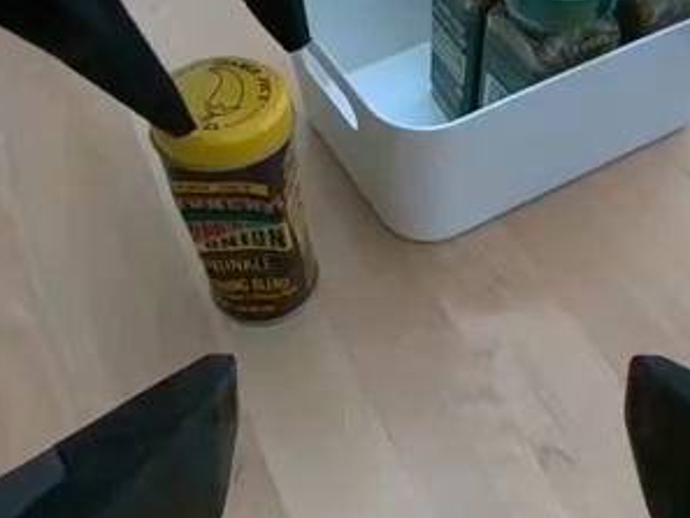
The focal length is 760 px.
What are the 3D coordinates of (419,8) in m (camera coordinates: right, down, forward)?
(0.040, -0.135, 0.404)

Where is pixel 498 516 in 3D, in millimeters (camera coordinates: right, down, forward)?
(56, 93, 271)

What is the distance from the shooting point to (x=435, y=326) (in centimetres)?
32.1

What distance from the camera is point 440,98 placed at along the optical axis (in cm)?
38.6

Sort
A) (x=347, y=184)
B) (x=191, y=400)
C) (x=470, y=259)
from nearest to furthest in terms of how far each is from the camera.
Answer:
(x=191, y=400)
(x=470, y=259)
(x=347, y=184)

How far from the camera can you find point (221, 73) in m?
0.26

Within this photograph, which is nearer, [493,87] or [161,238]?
[493,87]

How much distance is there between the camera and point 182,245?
1.174 feet

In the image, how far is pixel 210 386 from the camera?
92 mm

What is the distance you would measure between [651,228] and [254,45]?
0.804 feet

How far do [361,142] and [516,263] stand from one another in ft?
0.29

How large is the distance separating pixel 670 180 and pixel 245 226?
0.21m

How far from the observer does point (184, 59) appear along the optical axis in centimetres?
43.9

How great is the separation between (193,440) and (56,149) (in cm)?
35.4

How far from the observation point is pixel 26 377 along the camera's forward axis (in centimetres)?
32.1

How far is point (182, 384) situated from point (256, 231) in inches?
7.34

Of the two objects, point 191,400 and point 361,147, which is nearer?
point 191,400

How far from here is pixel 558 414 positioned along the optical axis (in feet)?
0.96

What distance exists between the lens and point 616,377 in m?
0.30

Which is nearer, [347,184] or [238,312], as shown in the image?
[238,312]

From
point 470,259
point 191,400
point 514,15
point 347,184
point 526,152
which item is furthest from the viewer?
point 347,184

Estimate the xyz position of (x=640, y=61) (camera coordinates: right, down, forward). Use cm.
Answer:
(12.2, -8.2, 30.7)

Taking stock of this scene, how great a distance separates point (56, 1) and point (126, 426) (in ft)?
0.51
